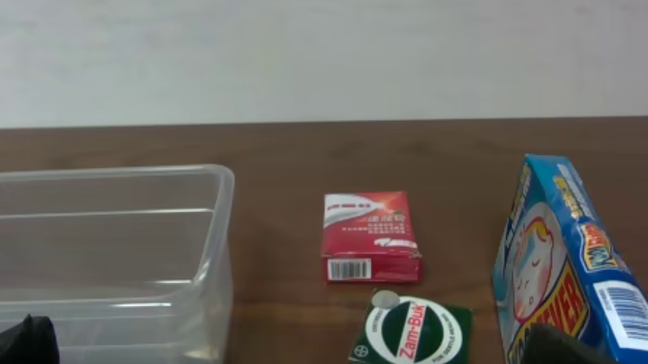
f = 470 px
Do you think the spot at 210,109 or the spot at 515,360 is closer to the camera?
the spot at 515,360
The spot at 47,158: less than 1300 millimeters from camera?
yes
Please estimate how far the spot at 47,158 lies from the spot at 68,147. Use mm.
33 millimeters
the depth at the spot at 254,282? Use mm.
I'd estimate 357 millimeters.
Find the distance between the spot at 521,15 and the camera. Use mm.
Looks like 542 millimeters.
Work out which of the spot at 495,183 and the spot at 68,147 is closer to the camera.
The spot at 495,183 sits closer.
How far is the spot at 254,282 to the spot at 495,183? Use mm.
My estimate is 260 millimeters.
